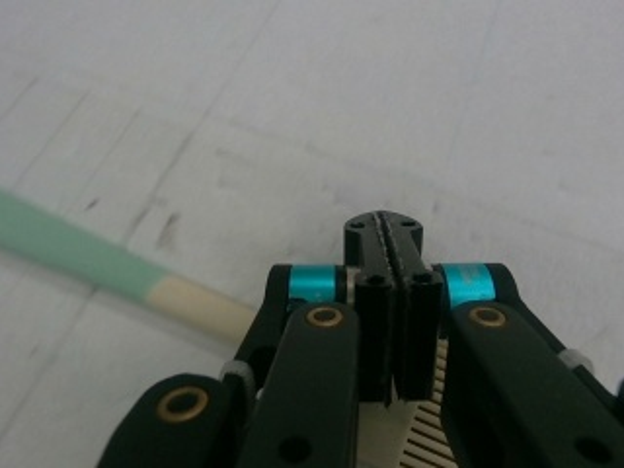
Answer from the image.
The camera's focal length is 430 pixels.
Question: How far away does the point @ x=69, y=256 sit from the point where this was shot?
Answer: 11.8 centimetres

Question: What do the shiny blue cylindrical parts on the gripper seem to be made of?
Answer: They seem to be made of metal.

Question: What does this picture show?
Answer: A closed black robotic gripper with blue accents is seen over a pale, marked surface, with a long green and beige object lying to the left.

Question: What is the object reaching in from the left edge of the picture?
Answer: It is a long, blurry, stick-like object that is pale green with a beige end.

